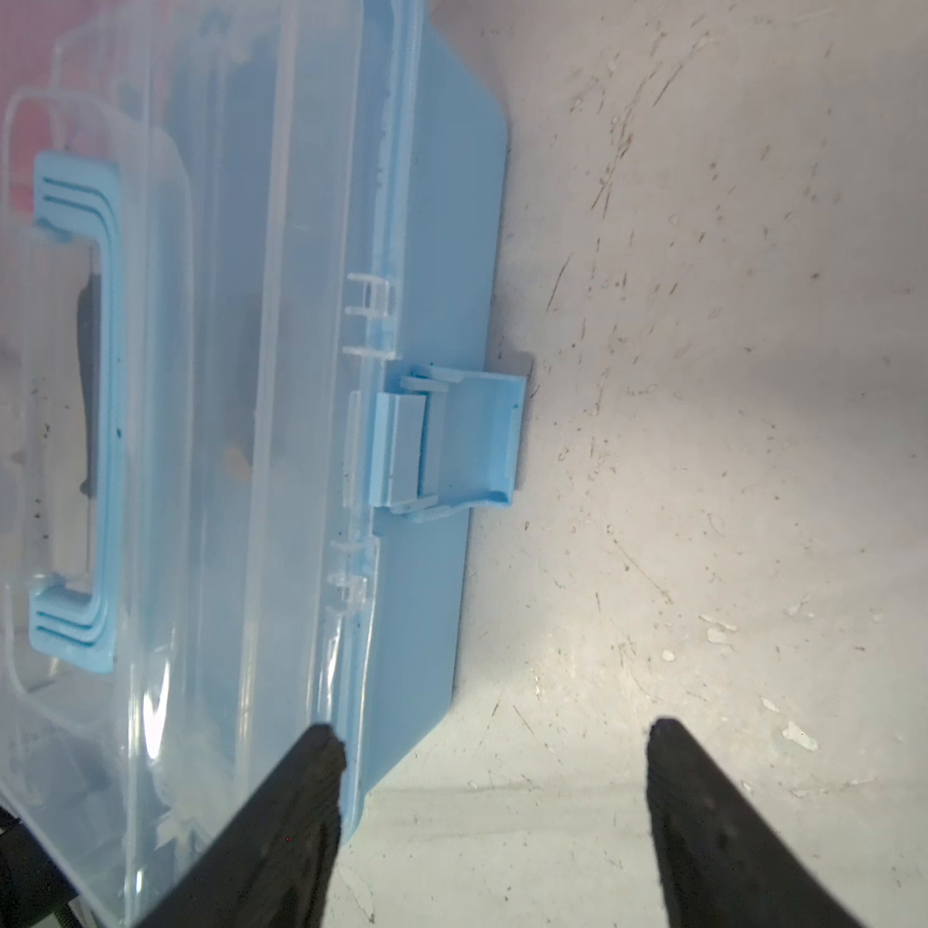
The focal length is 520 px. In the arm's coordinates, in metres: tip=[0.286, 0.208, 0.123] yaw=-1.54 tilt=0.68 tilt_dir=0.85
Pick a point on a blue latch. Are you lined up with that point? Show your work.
Blue latch: pixel (447, 427)
Going straight down, the gripper lands at: (643, 601)
Error right in the image: about -0.049 m
Error up in the image: about 0.058 m
Image right, in the arm's axes = (cos(yaw), sin(yaw)) = (cos(-1.54), sin(-1.54)) = (0.031, -1.000)
Image up, in the arm's axes = (-sin(yaw), cos(yaw)) = (1.000, 0.031)
Move = error right * image right + error up * image up = -0.049 * (0.031, -1.000) + 0.058 * (1.000, 0.031) = (0.056, 0.051) m
Goal = tip + move = (0.286, 0.208) + (0.056, 0.051) = (0.342, 0.259) m
Length of the move = sqrt(0.056^2 + 0.051^2) = 0.076 m
Lined up (within 0.02 m)? 0.076 >= 0.02, so no
